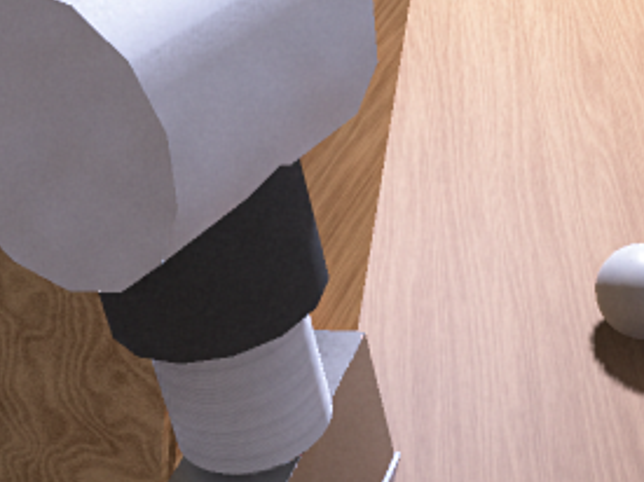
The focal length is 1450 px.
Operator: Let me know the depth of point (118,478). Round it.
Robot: 67cm.
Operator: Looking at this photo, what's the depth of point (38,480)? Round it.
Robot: 69cm.
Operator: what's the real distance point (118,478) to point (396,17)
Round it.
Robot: 31cm.
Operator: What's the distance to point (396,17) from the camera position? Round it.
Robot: 81cm.
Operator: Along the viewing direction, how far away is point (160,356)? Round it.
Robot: 39cm.
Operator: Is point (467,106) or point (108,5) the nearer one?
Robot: Point (108,5).
